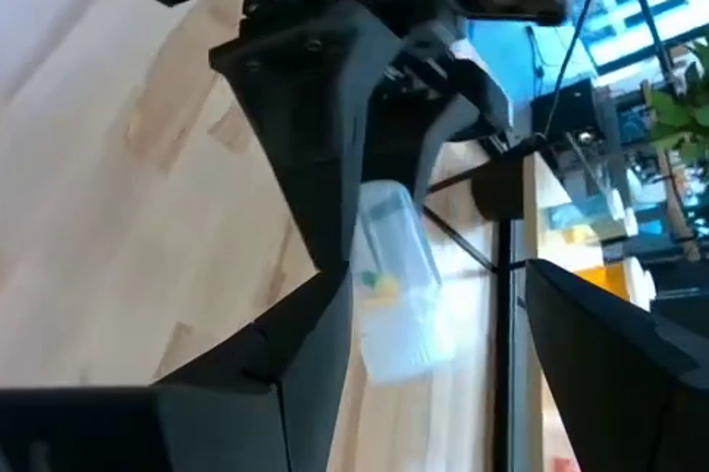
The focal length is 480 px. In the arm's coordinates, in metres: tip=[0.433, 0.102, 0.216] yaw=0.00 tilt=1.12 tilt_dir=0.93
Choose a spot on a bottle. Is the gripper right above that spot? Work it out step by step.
Bottle: at (389, 280)
Spot straight below the gripper: (75, 365)
Offset right in the image ≈ 0.019 m
Offset up in the image ≈ 0.013 m
Image right, in the arm's axes = (cos(yaw), sin(yaw)) = (cos(0.00), sin(0.00)) = (1.000, 0.000)
Image up, in the arm's axes = (-sin(yaw), cos(yaw)) = (0.000, 1.000)
Move = offset right × image right + offset up × image up = 0.019 × (1.000, 0.000) + 0.013 × (0.000, 1.000) = (0.019, 0.013) m
New position = tip + move = (0.433, 0.102) + (0.019, 0.013) = (0.452, 0.115) m
Distance to move = √(0.019² + 0.013²) = 0.023 m
Lined up (within 0.02 m)? 0.023 ≥ 0.02, so no
